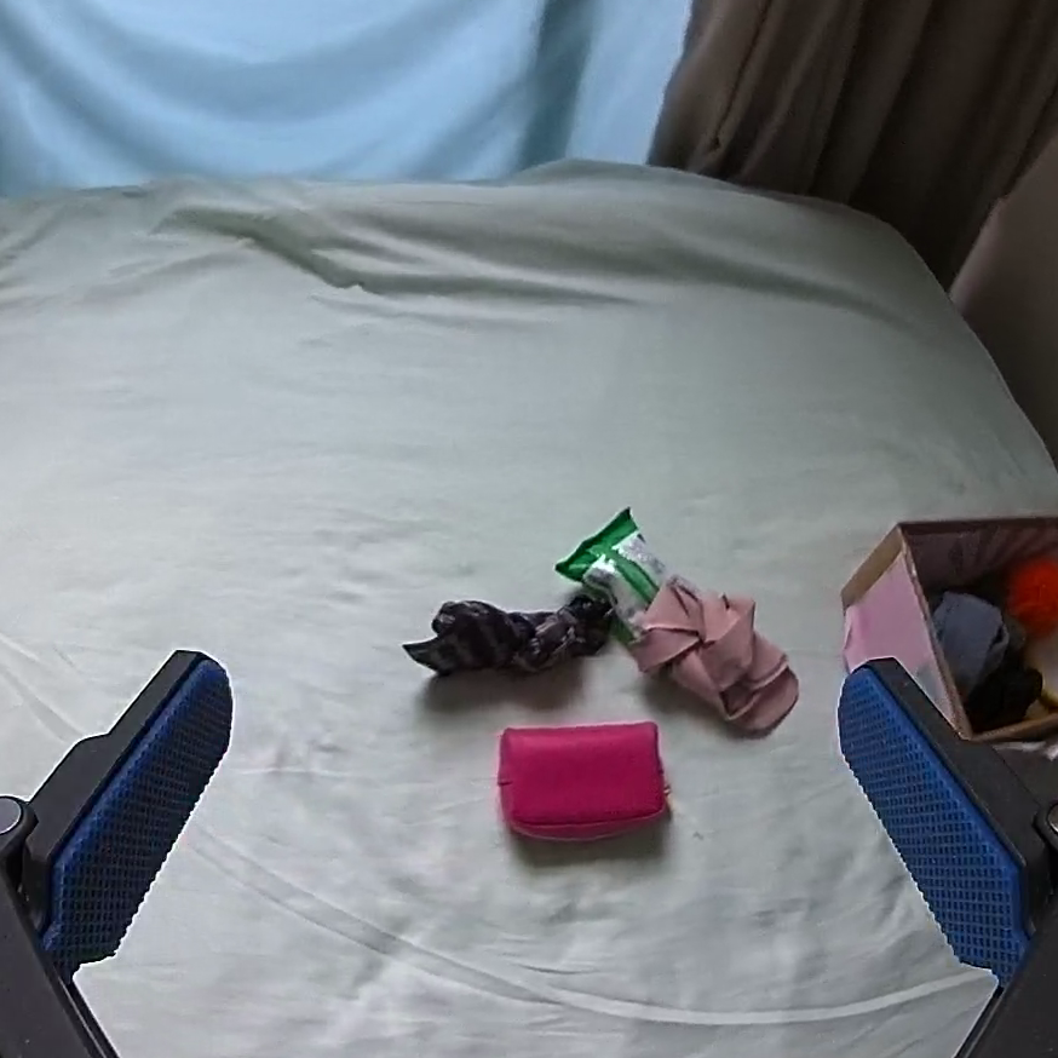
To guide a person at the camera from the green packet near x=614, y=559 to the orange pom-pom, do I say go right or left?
right
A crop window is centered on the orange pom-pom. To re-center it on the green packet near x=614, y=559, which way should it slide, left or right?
left
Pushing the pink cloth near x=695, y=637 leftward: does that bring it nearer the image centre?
yes
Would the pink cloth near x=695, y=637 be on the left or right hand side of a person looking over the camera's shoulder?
right
